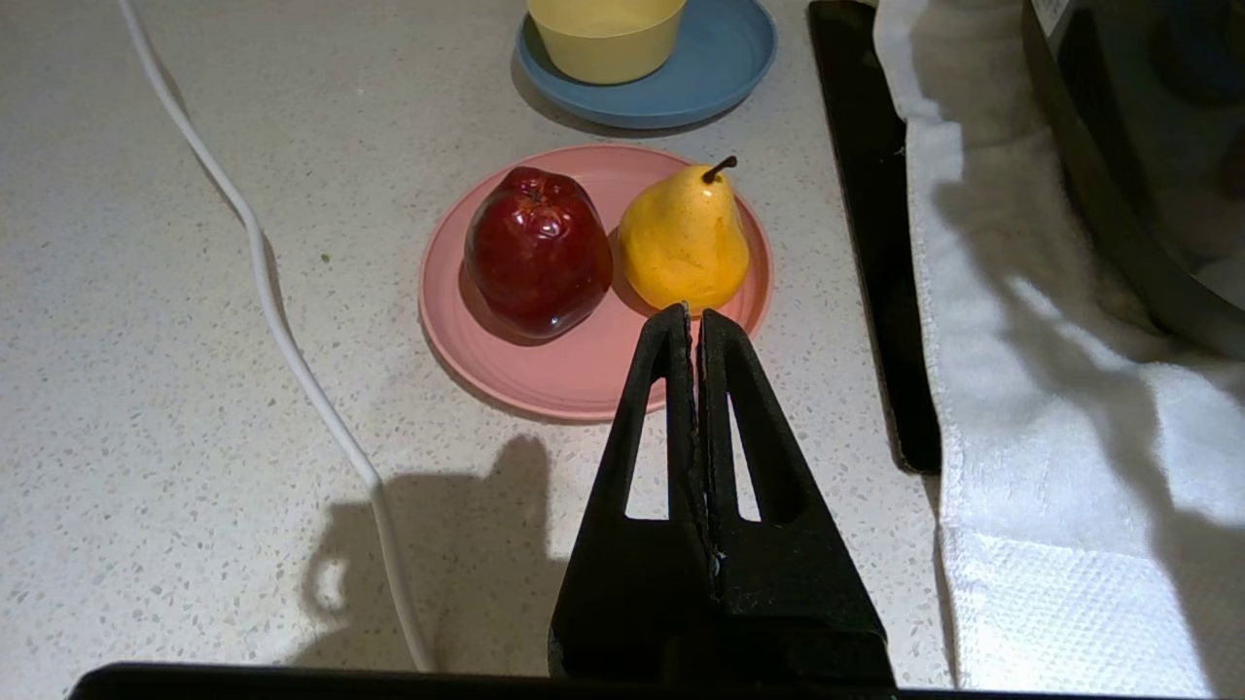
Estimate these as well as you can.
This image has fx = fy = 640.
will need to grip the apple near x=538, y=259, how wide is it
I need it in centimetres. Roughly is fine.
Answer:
7 cm
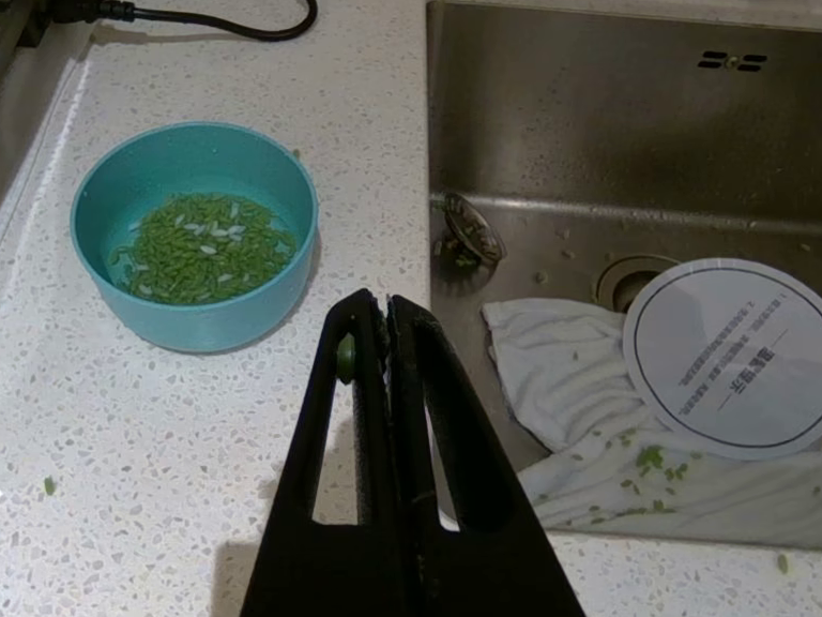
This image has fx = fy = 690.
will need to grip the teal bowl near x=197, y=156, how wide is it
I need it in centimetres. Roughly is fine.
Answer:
12 cm
